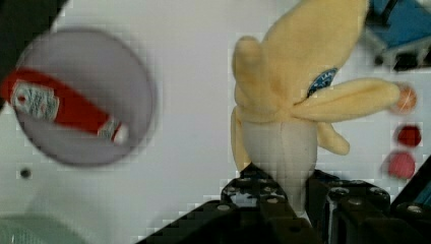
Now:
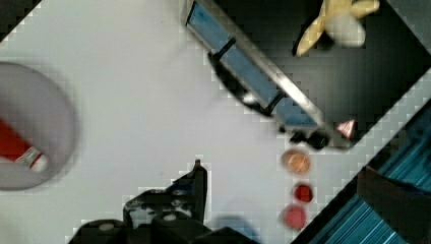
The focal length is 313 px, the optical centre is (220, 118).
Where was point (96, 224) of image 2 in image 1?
on the gripper
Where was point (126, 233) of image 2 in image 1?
on the gripper
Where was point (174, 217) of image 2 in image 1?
on the gripper
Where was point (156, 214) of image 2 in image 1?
on the gripper
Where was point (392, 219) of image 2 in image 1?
on the gripper
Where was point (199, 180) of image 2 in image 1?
on the gripper
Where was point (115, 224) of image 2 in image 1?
on the gripper
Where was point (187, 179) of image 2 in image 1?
on the gripper
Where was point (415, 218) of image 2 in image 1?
on the gripper
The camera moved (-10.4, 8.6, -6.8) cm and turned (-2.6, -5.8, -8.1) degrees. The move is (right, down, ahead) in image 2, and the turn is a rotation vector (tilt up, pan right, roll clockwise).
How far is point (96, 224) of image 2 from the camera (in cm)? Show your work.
Match in image 1: it moves with the camera, so can't triangulate
Depth ≈ 9.9 cm
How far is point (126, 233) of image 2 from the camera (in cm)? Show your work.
Match in image 1: it moves with the camera, so can't triangulate
Depth ≈ 9.5 cm
